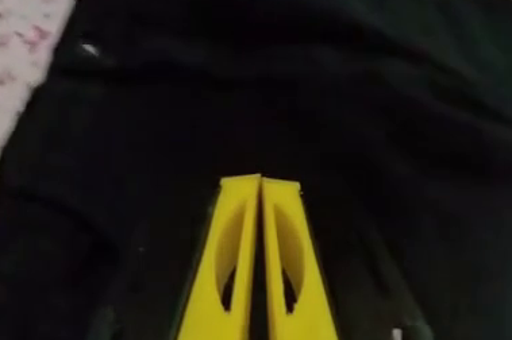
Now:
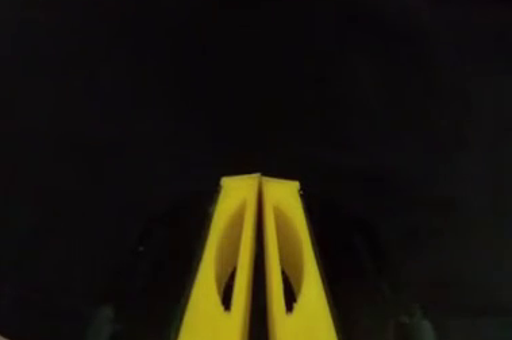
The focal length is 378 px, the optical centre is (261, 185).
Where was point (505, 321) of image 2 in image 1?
out of view
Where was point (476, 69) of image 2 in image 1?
[502, 245]
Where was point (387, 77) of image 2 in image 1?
[444, 260]
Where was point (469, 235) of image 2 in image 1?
out of view
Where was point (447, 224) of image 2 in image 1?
out of view
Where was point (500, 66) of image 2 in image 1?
out of view
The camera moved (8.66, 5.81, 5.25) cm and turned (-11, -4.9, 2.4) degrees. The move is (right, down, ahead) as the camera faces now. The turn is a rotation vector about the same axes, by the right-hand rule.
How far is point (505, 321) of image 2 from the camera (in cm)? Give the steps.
Match in image 1: out of view, so can't triangulate
Estimated depth ≈ 19.2 cm
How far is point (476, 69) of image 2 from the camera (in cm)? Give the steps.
Match in image 1: (502, 245)
Lens distortion: too large to triangulate
Estimated depth ≈ 19.6 cm
